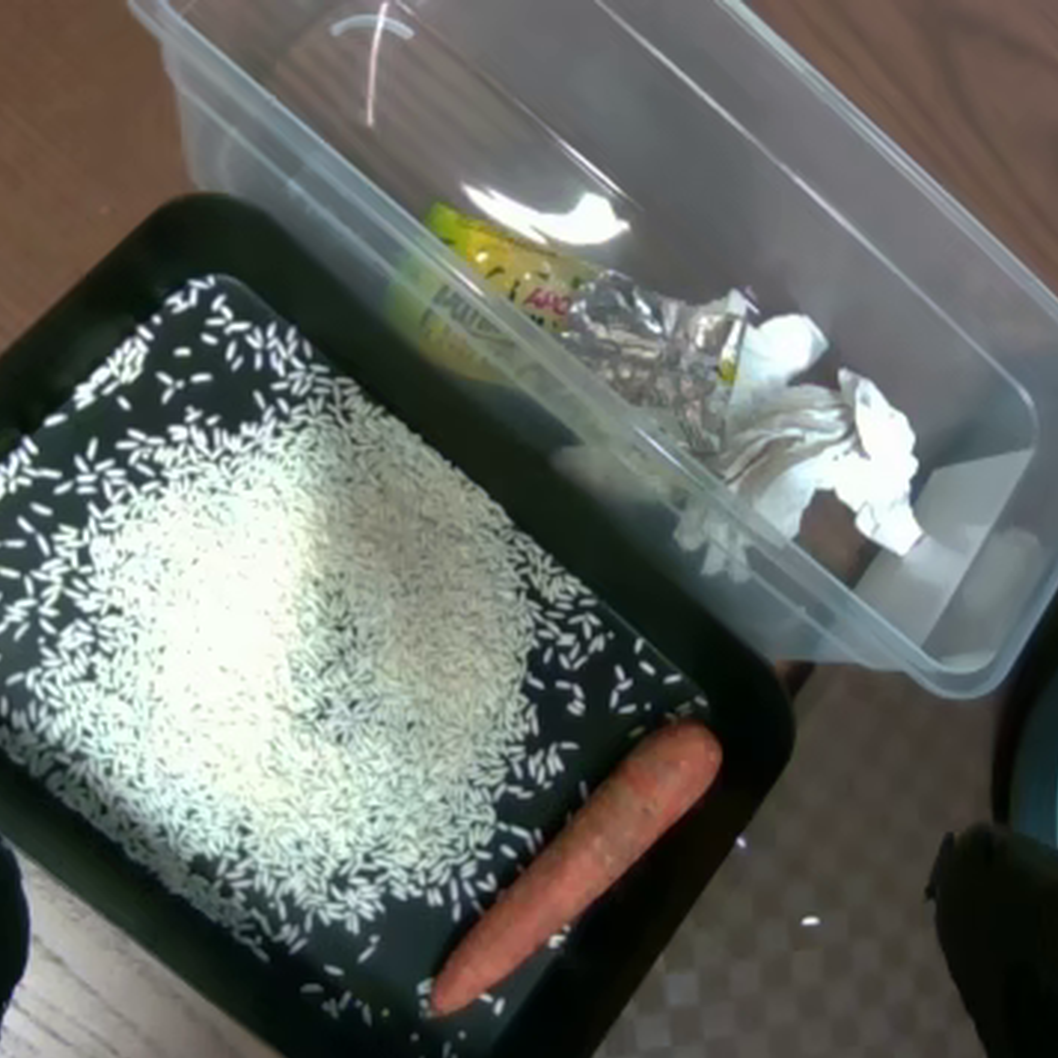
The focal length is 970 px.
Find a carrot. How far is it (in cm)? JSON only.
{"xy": [661, 777], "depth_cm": 32.2}
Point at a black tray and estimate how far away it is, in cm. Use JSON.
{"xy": [206, 236], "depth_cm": 32.0}
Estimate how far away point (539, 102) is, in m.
0.372
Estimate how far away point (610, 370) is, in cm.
33.7
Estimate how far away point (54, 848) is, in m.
0.290
